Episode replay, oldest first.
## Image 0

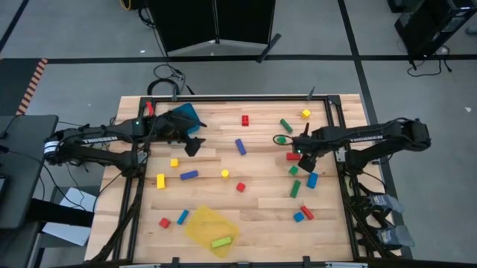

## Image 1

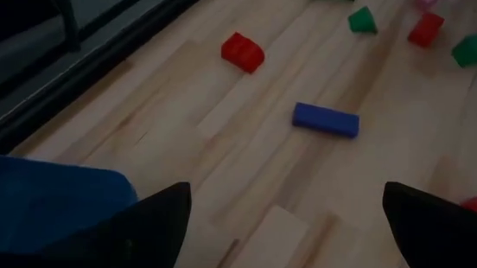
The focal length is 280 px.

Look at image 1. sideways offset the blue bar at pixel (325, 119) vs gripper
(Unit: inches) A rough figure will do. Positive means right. 2
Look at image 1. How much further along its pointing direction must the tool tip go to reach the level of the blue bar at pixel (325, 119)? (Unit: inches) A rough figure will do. 8
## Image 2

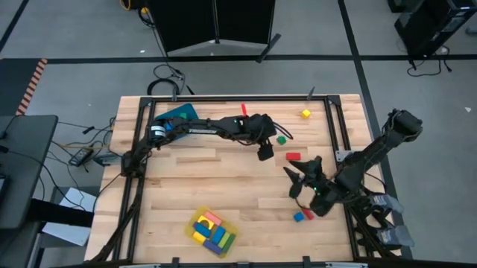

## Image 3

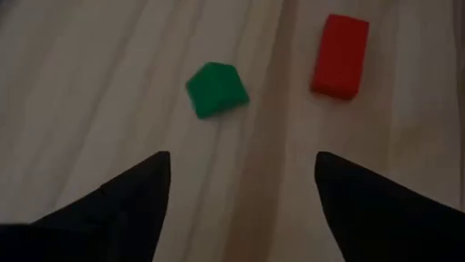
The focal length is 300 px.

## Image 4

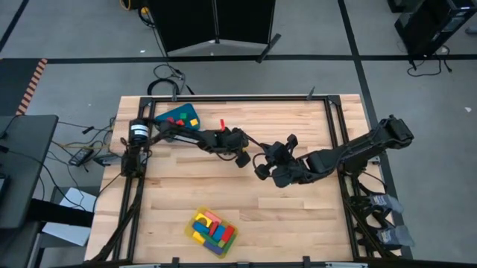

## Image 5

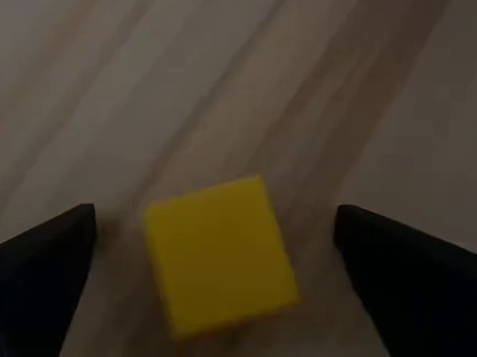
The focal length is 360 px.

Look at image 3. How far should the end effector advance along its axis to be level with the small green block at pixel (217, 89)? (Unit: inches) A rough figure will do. 4
